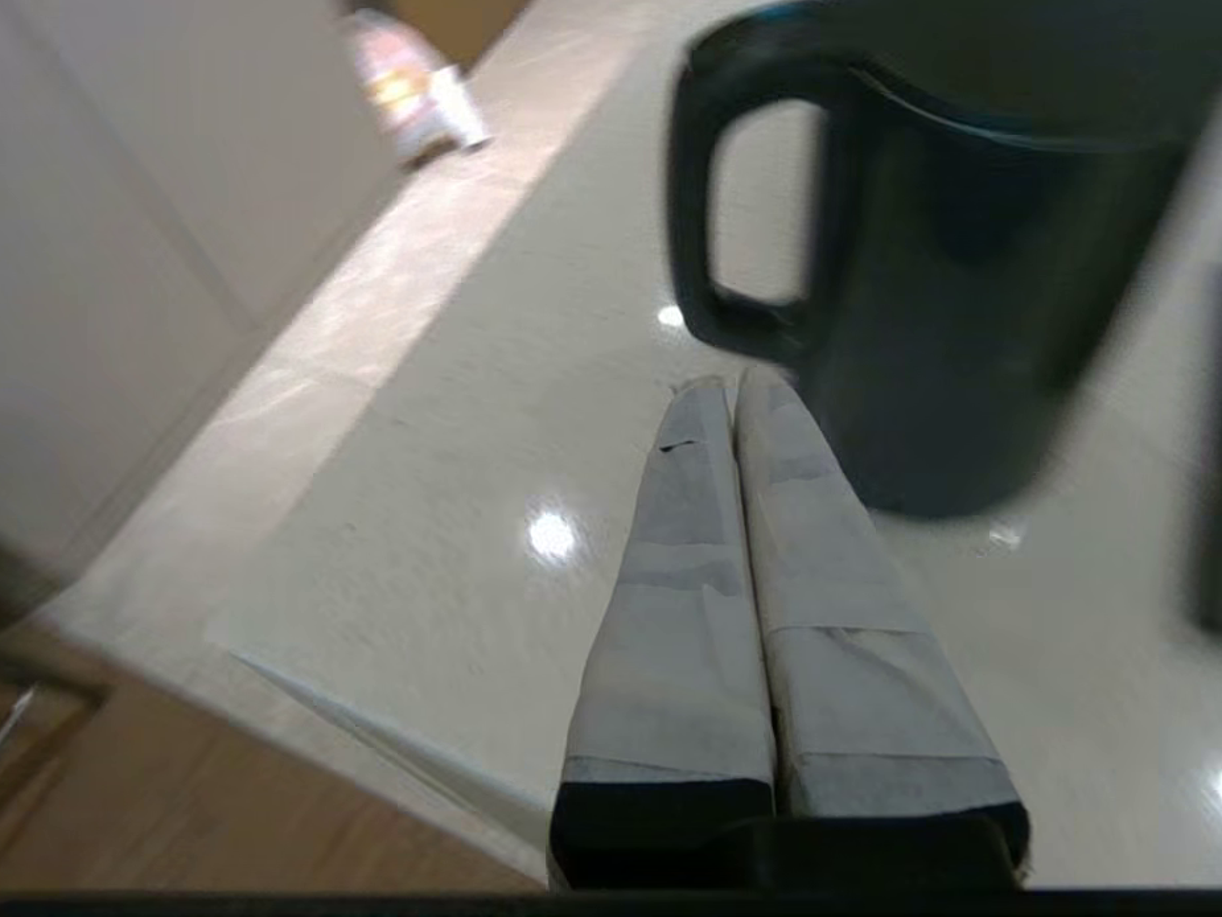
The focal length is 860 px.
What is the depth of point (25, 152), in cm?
122.9
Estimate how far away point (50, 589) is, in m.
1.494
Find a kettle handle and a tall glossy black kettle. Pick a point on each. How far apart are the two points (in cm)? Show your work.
Kettle handle: at (765, 60), depth ≈ 26.9 cm
Tall glossy black kettle: at (1012, 82), depth ≈ 25.4 cm
Difference in the image plane ≈ 7.3 cm
Depth difference = 26.9 − 25.4 = 1.5 cm
Straight-line distance = √(difference in the image plane² + depth difference²) = √(7.3² + 1.5²) = 7.5 cm
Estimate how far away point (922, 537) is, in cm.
41.1
